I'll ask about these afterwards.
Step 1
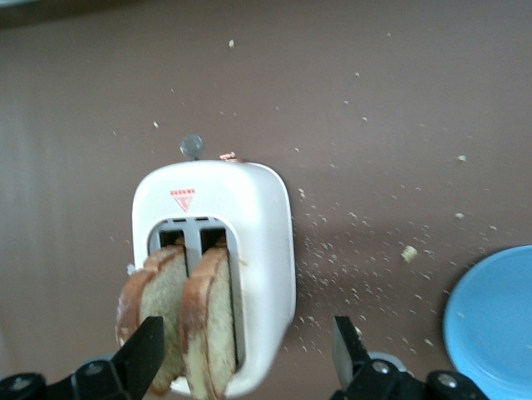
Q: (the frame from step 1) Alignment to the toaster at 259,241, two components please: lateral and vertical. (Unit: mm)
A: Correction is 1 mm right and 18 mm up.
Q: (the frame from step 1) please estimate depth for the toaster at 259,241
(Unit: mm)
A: Depth: 285 mm.
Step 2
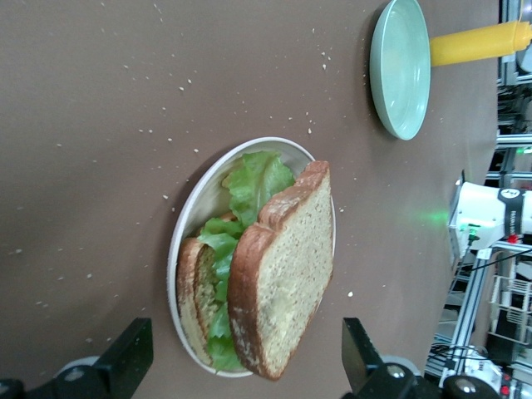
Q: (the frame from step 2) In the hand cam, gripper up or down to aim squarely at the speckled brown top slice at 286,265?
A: That's a move up.
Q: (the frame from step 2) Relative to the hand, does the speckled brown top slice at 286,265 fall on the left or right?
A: For the speckled brown top slice at 286,265, it's right.
